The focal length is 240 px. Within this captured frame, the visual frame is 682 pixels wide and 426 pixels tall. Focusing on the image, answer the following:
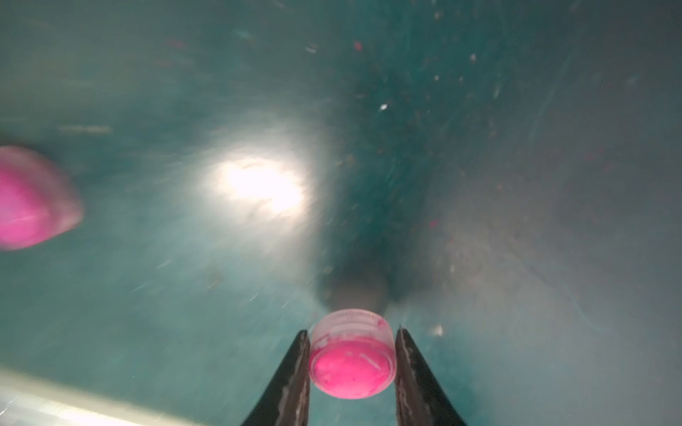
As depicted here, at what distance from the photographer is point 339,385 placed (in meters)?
0.09

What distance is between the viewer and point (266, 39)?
7.1 cm

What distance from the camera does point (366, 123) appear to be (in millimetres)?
79

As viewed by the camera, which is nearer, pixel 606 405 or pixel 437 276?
pixel 437 276

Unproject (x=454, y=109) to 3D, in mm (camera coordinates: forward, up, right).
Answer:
(76, 29, 34)

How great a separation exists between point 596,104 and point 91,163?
0.17 metres

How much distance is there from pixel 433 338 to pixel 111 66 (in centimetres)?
16.1

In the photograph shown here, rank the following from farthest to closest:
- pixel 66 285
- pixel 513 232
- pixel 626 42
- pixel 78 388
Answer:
pixel 78 388 → pixel 66 285 → pixel 513 232 → pixel 626 42

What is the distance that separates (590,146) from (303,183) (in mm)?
97

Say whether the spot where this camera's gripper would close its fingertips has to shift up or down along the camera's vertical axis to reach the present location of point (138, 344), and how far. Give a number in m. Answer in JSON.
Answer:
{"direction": "down", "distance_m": 0.021}

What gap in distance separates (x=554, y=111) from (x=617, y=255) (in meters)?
0.06

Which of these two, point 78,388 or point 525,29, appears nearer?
point 525,29

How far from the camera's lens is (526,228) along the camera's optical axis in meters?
0.09

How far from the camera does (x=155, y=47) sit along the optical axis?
2.91 inches

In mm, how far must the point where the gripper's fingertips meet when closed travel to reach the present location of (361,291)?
21

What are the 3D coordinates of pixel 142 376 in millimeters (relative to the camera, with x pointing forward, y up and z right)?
(146, -96, -125)

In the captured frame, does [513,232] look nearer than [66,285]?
Yes

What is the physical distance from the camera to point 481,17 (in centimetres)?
6.6

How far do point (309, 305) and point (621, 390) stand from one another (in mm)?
167

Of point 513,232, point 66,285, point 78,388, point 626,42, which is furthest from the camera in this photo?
point 78,388

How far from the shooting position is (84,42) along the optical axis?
75mm

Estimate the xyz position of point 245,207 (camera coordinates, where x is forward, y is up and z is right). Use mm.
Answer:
(95, 0, -40)

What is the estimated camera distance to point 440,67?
0.236ft

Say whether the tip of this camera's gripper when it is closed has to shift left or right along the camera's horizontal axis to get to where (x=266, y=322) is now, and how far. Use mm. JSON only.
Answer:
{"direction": "left", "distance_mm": 42}

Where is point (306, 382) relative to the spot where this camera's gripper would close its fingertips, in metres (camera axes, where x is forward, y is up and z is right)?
(-0.006, -0.010, -0.016)

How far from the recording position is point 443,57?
71mm
